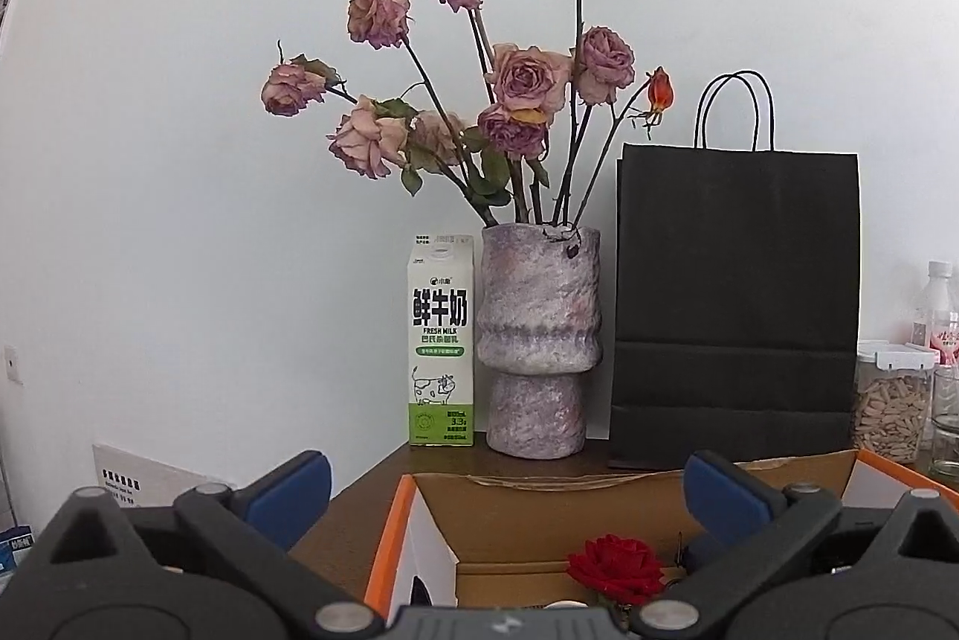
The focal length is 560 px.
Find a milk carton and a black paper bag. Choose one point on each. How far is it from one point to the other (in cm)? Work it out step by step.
Milk carton: pixel (440, 305), depth ≈ 59.4 cm
Black paper bag: pixel (737, 254), depth ≈ 51.4 cm
Difference across the image ≈ 30.3 cm
Depth difference = 59.4 - 51.4 = 8.0 cm
Total distance = √(difference across the image² + depth difference²) = √(30.3² + 8.0²) = 31.3 cm
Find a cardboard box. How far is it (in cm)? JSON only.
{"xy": [461, 540], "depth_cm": 33.3}
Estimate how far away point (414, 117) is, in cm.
55.1
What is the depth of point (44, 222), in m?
0.88
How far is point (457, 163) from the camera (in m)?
0.60
